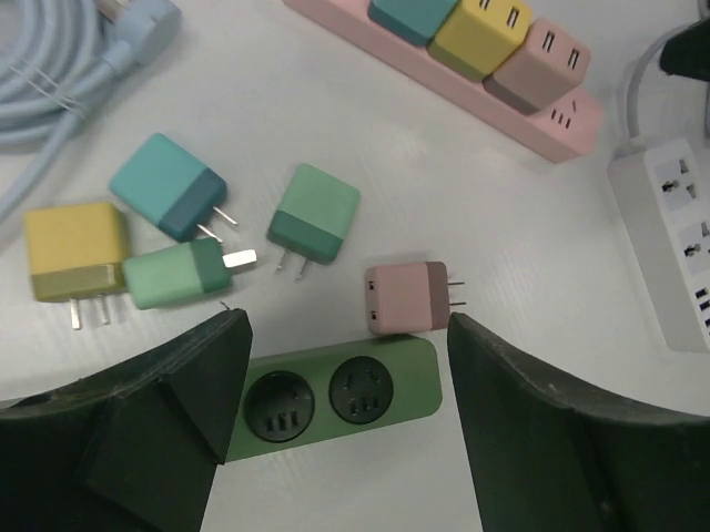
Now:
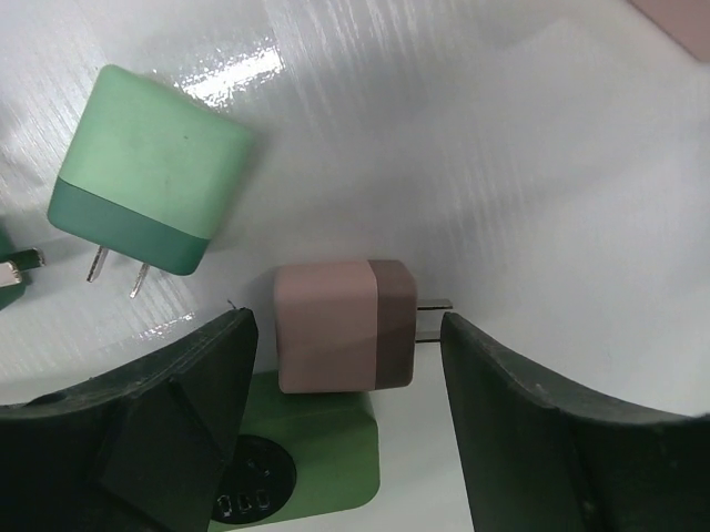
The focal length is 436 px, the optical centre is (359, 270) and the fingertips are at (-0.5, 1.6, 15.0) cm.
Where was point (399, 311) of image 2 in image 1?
[440, 285]
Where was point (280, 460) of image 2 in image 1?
[384, 371]
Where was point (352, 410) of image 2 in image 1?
[420, 340]
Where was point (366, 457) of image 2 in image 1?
[431, 369]
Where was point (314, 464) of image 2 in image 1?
[402, 377]
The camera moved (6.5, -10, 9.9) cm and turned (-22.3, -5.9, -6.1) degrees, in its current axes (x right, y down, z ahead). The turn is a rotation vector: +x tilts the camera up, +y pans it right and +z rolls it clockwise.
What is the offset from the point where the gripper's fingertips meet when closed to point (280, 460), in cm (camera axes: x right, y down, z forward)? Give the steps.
Match in image 1: (384, 371)
Lens distortion: small
With the camera's turn undone = (384, 371) rotated by (22.3, 5.9, 6.1) degrees = (427, 204)
Disparity in y = 204 − 460 = -256 px
Pixels from centre = 204 − 270 = -66 px
Depth = (focal length × move down − pixels from centre × move ahead) / disparity = (436 × (-10) − (-66) × 9.9) / (-256) = (-4360 − (-653.4)) / (-256) = -3706.6 / (-256) = 14.5 cm
Right of the camera = (x − centre x) × depth / focal length = (280 − 359) × 14.5 / 436 = -2.6 cm
Down from the camera = (y − centre y) × depth / focal length = (460 − 270) × 14.5 / 436 = 6.3 cm
From the fingertips = (right, down, depth) − fingertips = (-2.6, 6.3, 14.5) − (-0.5, 1.6, 15.0) = (-2.1, 4.7, -0.5) cm
Is that point where the fingertips would close? no
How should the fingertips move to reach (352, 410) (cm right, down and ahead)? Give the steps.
Match in image 1: (420, 340)
Lens distortion: small
With the camera's turn undone = (420, 340) rotated by (22.3, 5.9, 6.1) degrees = (469, 177)
Disparity in y = 177 − 410 = -233 px
Pixels from centre = 177 − 270 = -93 px
Depth = (focal length × move down − pixels from centre × move ahead) / disparity = (436 × (-10) − (-93) × 9.9) / (-233) = (-4360 − (-920.7)) / (-233) = -3439.3 / (-233) = 14.8 cm
Right of the camera = (x − centre x) × depth / focal length = (352 − 359) × 14.8 / 436 = -0.2 cm
Down from the camera = (y − centre y) × depth / focal length = (410 − 270) × 14.8 / 436 = 4.8 cm
From the fingertips = (right, down, depth) − fingertips = (-0.2, 4.8, 14.8) − (-0.5, 1.6, 15.0) = (0.3, 3.2, -0.2) cm
Is that point where the fingertips would close? no
